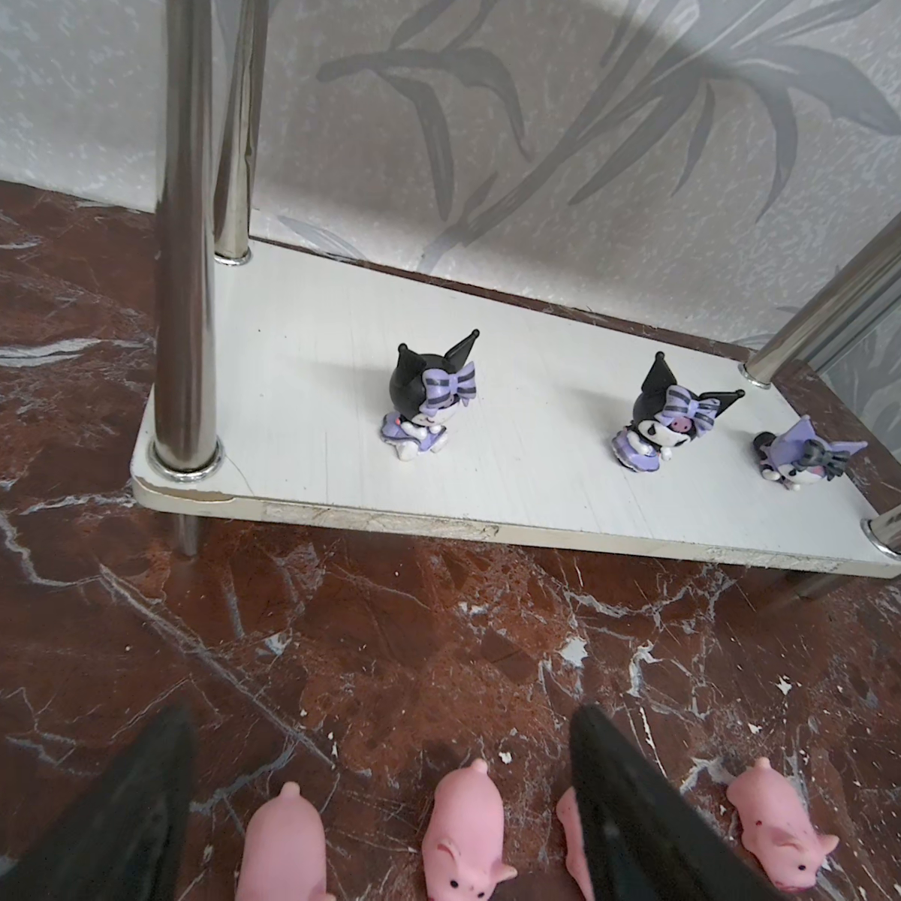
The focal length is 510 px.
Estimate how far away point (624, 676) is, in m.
0.298
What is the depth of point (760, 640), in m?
0.350
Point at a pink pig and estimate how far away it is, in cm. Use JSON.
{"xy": [462, 842], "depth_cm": 19.8}
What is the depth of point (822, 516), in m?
0.350
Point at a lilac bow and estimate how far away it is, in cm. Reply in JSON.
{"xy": [447, 386], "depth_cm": 22.8}
